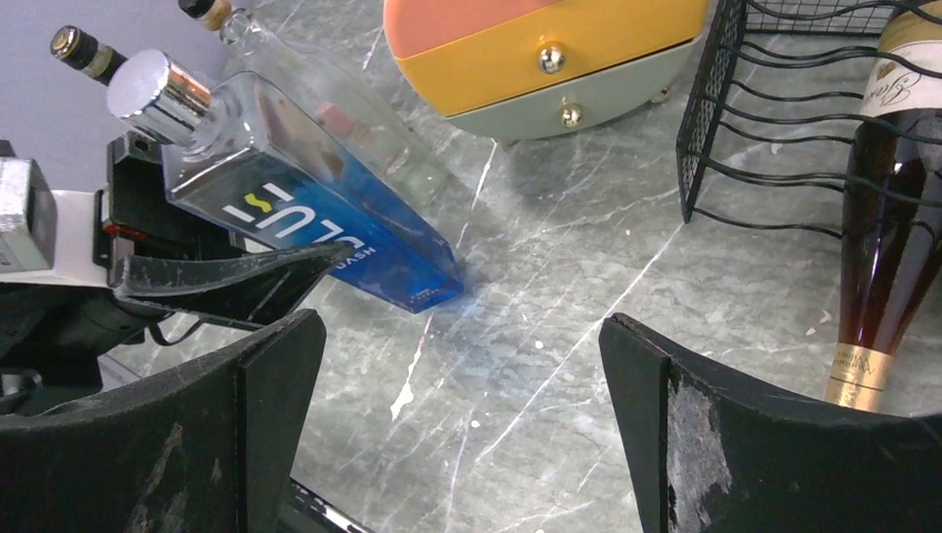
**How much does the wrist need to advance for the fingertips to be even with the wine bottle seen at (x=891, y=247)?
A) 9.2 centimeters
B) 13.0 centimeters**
B) 13.0 centimeters

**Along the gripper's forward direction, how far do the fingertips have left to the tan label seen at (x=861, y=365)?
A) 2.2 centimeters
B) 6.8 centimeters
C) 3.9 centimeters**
B) 6.8 centimeters

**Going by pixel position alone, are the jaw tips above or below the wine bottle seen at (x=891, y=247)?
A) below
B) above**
A) below

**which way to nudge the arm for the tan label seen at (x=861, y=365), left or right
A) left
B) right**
B) right

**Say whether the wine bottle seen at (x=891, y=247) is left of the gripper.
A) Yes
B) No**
B) No

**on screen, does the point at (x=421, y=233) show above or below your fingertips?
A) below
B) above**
B) above

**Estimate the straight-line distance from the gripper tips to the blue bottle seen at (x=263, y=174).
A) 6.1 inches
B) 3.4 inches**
A) 6.1 inches

